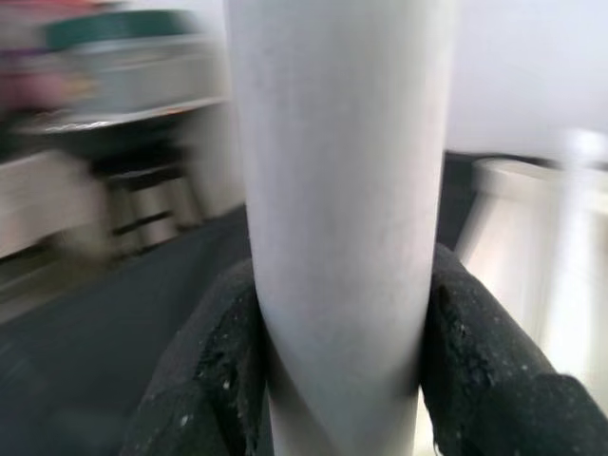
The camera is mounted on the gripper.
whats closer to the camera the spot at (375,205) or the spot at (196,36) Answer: spot at (375,205)
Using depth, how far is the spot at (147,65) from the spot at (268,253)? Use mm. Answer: 933
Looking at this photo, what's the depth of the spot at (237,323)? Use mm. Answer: 67
